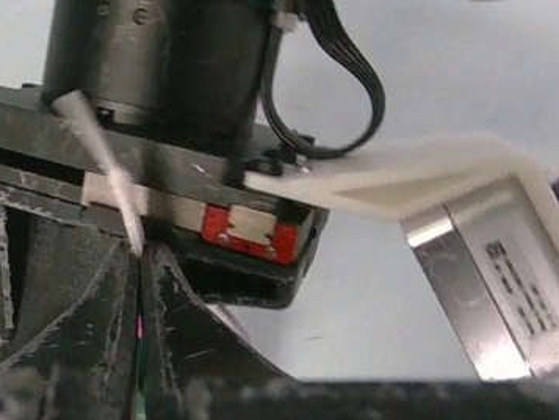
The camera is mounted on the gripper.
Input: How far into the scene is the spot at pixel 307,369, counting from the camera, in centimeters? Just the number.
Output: 40.5
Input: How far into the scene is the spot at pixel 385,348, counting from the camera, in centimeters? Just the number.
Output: 43.5
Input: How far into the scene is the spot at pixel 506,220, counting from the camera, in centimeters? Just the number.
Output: 13.4
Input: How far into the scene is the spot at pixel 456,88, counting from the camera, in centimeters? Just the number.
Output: 46.3
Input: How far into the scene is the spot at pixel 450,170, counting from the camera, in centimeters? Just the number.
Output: 13.3
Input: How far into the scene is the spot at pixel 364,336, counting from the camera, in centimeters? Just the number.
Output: 42.6
